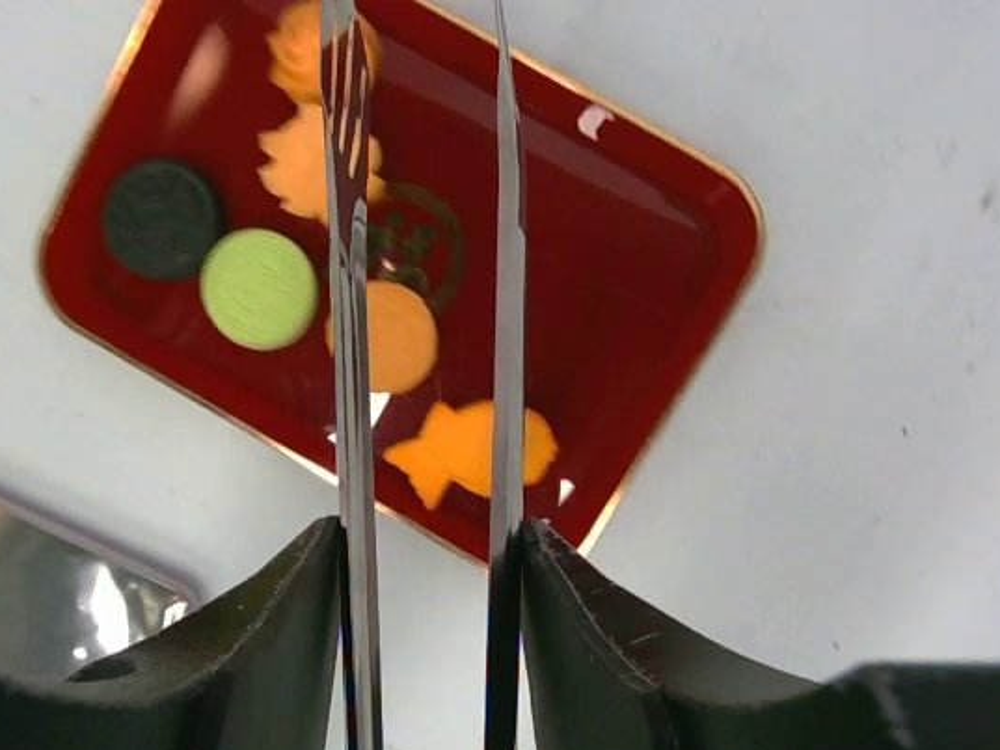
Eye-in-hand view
Query: Is there more horizontal room between the green round near (259, 287) and the left edge of the photo than between it and the right edge?
A) no
B) yes
Result: A)
Query: Shifting my gaze from the orange fish near (449, 455) to the green round near (259, 287) in this shot, do my eyes move left or right?
A) left
B) right
Result: A)
Query: Scanning this photo from bottom to top, which do you reach first, the round dotted orange cookie near (403, 335) or the orange fish near (449, 455)?
A) the orange fish
B) the round dotted orange cookie
Result: A)
